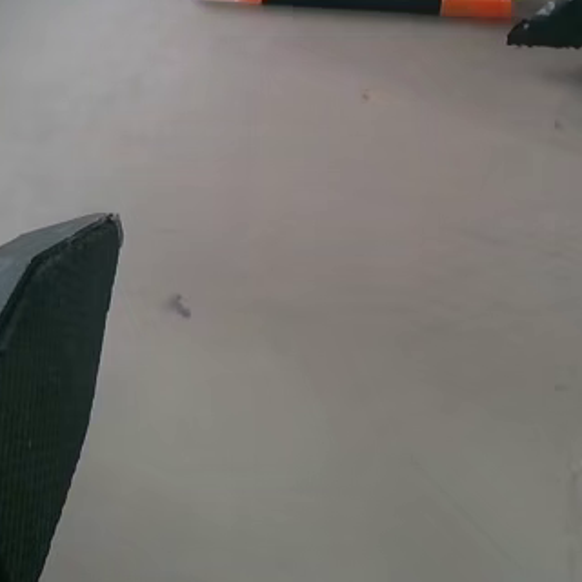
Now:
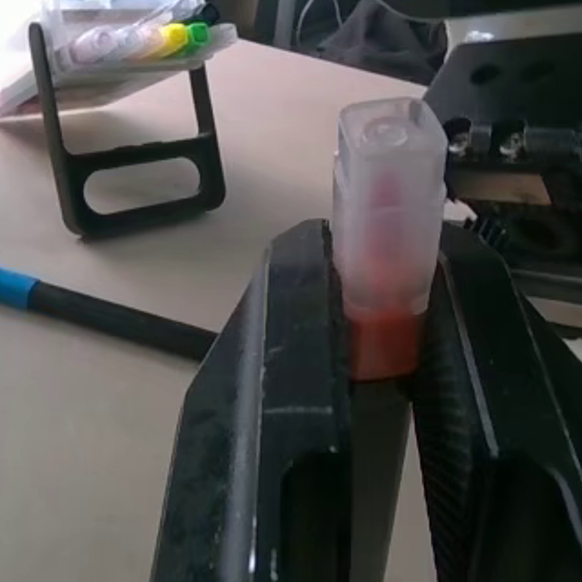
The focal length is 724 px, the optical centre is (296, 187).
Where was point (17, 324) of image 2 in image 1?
out of view
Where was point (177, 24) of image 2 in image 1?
out of view
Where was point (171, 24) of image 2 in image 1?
out of view
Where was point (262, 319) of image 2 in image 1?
on the gripper
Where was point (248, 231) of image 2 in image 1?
out of view
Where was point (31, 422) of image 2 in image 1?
out of view
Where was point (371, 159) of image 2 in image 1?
moved
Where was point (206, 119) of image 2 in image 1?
out of view
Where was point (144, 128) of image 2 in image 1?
out of view
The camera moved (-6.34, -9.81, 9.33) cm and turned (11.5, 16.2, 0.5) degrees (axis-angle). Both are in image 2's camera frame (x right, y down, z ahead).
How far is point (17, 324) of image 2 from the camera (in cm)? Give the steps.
Match in image 1: out of view, so can't triangulate
Depth: about 26.4 cm
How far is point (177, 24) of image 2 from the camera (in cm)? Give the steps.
Match in image 1: out of view, so can't triangulate
Depth: about 32.0 cm
